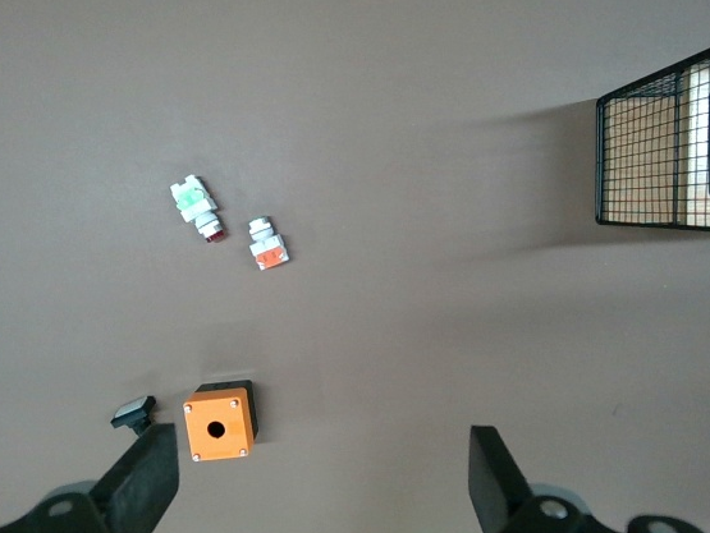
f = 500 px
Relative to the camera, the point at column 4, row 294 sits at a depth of 64.8 centimetres.
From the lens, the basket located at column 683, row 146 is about 46.9 centimetres away.
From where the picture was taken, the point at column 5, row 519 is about 68.7 centimetres away.
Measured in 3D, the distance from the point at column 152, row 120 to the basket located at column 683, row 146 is 59.2 centimetres.
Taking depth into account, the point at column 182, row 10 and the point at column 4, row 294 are 43.4 centimetres apart.
